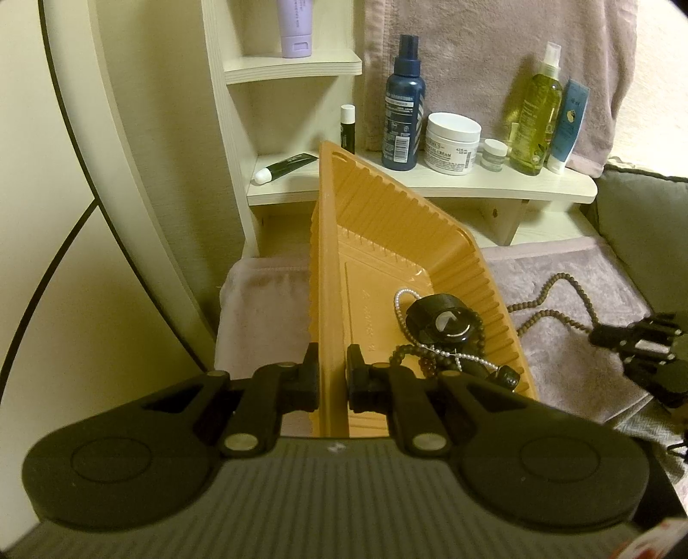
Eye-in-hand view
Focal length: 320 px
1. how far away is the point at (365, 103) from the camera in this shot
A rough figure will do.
roughly 32cm
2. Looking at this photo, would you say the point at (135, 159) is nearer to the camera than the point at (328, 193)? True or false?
false
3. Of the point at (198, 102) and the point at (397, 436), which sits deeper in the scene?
the point at (198, 102)
